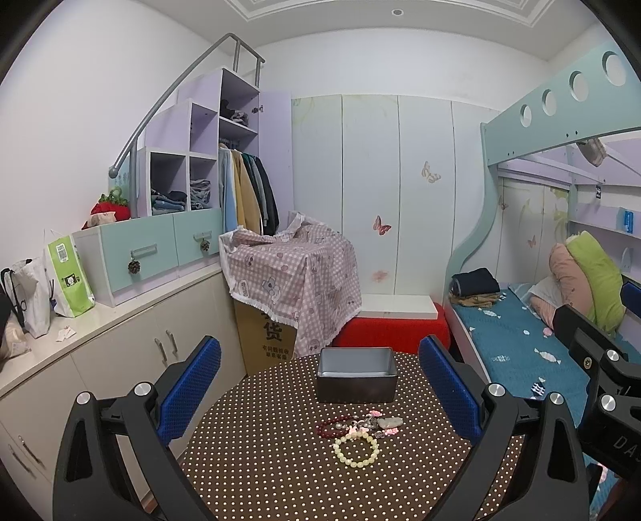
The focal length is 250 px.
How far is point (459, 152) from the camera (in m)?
1.399
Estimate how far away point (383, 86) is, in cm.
140.0
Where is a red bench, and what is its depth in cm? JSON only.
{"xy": [389, 333], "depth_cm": 148.3}
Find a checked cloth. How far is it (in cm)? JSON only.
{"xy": [293, 277], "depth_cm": 105.6}
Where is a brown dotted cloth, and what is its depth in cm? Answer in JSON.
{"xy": [261, 461], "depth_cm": 28.1}
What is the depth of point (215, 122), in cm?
114.7
